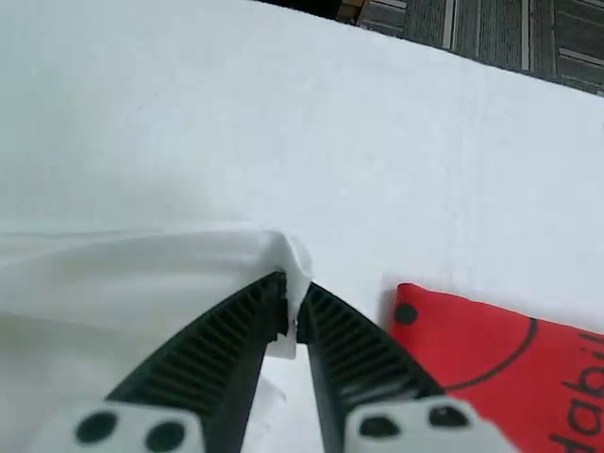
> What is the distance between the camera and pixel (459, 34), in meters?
1.145 metres
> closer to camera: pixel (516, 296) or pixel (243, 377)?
pixel (243, 377)
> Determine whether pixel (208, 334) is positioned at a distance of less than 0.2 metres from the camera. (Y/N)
Y
